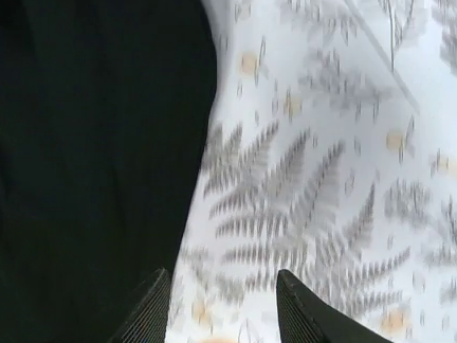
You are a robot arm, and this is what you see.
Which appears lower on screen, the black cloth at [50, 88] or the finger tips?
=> The finger tips are lower in the photo.
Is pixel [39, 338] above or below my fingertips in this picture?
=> In the picture, pixel [39, 338] is below the fingertips.
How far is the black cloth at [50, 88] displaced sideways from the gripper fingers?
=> 10.1 cm left or so.
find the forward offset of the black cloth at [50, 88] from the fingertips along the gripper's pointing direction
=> About 13.2 cm, forward only.
